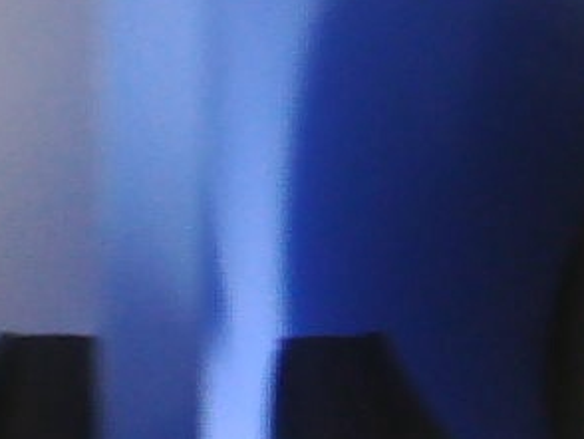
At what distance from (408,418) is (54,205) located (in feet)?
0.274

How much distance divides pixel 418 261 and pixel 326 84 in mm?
37

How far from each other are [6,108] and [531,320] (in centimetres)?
11.1

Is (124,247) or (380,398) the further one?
(124,247)

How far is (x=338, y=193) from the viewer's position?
18.1 cm

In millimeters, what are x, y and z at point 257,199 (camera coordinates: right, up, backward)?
(-6, 3, -167)

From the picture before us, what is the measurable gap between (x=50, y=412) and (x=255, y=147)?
87mm

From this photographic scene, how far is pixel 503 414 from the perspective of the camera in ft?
0.636

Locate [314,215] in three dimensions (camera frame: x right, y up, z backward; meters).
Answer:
(0.004, 0.001, -0.177)

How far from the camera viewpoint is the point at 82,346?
97 millimetres

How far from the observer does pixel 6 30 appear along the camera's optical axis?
15.3 centimetres

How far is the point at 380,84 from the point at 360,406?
0.354 ft

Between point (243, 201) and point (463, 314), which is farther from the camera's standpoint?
point (463, 314)

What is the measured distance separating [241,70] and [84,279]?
0.145 feet

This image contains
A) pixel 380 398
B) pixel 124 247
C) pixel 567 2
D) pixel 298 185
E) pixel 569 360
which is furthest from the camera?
pixel 567 2

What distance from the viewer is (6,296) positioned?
0.495 feet

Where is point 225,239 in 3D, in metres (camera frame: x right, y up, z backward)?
(-0.011, -0.003, -0.159)

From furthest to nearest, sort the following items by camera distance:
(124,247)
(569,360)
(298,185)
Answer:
(298,185) → (124,247) → (569,360)

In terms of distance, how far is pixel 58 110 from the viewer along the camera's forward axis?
157 mm

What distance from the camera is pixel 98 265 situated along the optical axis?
0.493 feet

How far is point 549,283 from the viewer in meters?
0.204

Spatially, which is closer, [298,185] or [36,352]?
[36,352]

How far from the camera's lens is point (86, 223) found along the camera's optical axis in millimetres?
156
